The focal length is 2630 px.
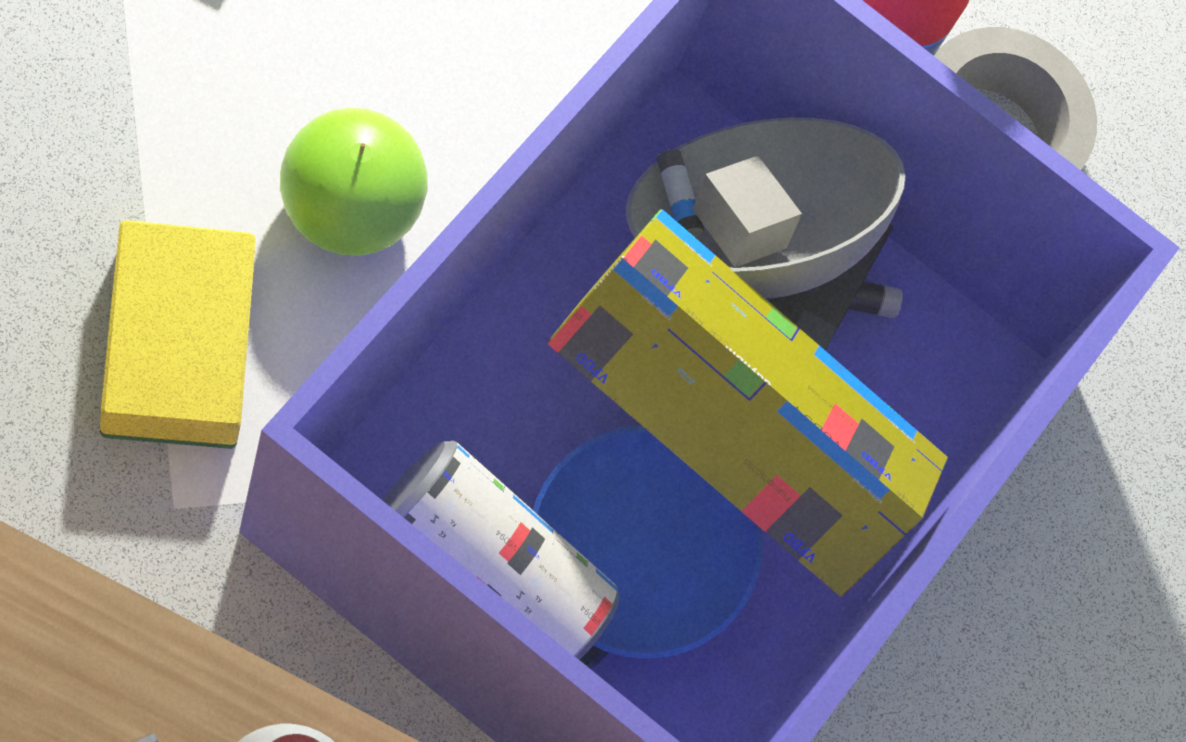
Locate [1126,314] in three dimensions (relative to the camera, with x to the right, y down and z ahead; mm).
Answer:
(280, -29, 1383)

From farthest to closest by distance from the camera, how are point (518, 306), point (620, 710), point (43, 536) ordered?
point (518, 306)
point (43, 536)
point (620, 710)

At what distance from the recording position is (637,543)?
4.711 feet

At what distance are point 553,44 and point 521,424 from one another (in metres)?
0.242

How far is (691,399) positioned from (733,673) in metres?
0.191

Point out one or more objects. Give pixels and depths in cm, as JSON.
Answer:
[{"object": "can", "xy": [505, 545], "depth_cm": 132.4}, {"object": "battery", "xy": [679, 191], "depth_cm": 146.6}]

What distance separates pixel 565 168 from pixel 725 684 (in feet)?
0.977

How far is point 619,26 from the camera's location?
1.582 metres

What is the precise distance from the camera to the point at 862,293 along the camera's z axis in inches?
60.11

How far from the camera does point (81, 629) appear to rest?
3.748 ft

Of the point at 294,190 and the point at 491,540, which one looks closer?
the point at 491,540

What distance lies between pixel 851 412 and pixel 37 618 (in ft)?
1.445

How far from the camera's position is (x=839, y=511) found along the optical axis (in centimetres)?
133.7

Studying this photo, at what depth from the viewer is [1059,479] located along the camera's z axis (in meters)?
1.532

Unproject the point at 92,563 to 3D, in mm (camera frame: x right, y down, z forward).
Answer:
(-268, 103, 1407)

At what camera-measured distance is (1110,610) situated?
4.951 ft

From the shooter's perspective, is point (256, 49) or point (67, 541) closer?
point (67, 541)

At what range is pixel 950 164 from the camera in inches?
57.64
